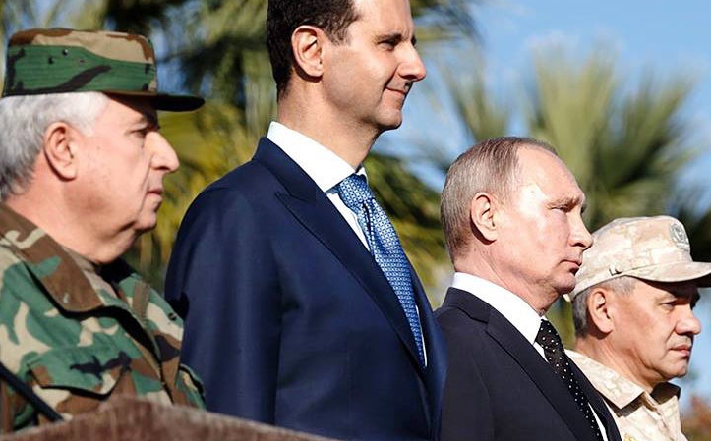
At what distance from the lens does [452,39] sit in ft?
63.3

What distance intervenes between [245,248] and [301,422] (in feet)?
1.11

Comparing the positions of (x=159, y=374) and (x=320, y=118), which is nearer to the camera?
(x=159, y=374)

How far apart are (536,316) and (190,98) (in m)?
2.59

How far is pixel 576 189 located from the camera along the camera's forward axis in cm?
806

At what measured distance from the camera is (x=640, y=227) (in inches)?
383

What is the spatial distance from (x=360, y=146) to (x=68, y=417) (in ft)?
6.98

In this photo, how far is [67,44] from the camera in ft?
16.8

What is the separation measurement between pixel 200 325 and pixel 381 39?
1121 millimetres

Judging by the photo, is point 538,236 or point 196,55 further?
point 196,55

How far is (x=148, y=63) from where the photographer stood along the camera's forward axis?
5.23 meters

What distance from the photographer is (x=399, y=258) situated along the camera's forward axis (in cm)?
658

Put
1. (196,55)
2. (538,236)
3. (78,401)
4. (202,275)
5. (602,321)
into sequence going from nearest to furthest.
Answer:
(78,401)
(202,275)
(538,236)
(602,321)
(196,55)

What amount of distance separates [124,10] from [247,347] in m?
12.8

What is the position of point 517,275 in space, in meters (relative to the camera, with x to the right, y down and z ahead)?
(0.38, 0.13, 7.77)

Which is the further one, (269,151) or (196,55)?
(196,55)

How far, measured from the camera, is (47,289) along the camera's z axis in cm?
476

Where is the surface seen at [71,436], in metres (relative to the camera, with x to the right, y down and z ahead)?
(-0.30, 0.23, 3.54)

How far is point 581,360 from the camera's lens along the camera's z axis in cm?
922

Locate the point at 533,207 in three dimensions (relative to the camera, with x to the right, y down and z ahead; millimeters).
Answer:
(418, -30, 7854)

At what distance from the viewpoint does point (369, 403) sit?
5865 millimetres

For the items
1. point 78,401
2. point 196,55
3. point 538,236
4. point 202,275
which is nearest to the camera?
point 78,401

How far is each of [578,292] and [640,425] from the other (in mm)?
683
